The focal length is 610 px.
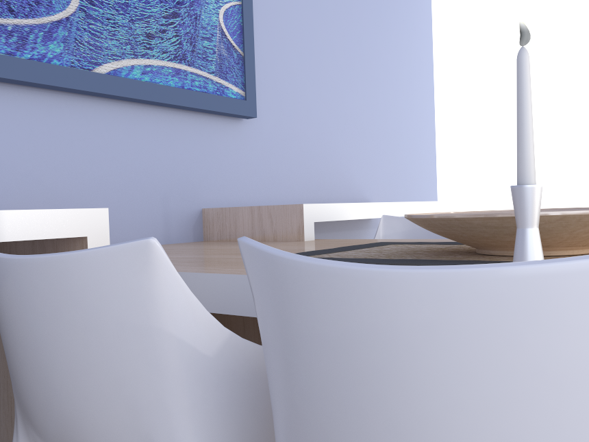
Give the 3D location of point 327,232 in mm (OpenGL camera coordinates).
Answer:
(160, -56, -2940)

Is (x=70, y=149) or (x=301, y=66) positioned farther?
(x=301, y=66)

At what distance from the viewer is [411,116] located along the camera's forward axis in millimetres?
3724

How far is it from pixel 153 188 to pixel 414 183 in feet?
6.77

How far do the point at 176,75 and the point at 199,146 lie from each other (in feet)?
0.95

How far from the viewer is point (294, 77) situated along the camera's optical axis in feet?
8.99

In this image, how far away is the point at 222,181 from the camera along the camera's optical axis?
2.34m

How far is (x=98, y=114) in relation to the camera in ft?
6.20

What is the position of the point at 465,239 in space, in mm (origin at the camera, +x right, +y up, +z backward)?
(314, -34, -1129)

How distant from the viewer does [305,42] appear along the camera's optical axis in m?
2.82

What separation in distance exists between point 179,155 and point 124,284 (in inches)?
57.3

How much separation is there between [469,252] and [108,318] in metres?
0.77

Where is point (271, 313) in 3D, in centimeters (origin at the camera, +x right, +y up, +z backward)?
(-2, -9, -62)

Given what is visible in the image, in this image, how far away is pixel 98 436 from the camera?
823 millimetres

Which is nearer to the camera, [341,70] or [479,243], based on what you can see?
[479,243]

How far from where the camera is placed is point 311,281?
1.79 feet

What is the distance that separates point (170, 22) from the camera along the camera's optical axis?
2.05 meters

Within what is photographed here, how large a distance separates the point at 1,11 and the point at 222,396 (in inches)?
50.1

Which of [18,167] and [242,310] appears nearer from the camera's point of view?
[242,310]

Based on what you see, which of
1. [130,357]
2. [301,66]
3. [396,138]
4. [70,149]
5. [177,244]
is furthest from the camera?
[396,138]

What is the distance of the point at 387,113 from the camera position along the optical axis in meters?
3.46

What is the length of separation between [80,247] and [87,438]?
585 mm

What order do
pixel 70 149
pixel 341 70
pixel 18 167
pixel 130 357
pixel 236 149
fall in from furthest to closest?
pixel 341 70
pixel 236 149
pixel 70 149
pixel 18 167
pixel 130 357
